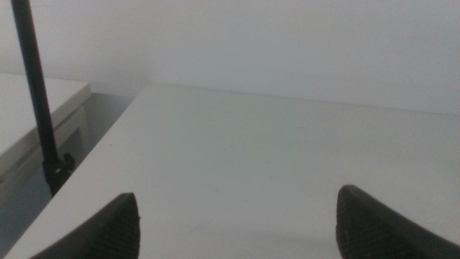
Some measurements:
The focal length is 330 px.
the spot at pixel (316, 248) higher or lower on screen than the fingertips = lower
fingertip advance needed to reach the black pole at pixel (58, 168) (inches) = 12.2
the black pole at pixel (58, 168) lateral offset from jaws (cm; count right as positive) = -24.3
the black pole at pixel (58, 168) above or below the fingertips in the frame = above
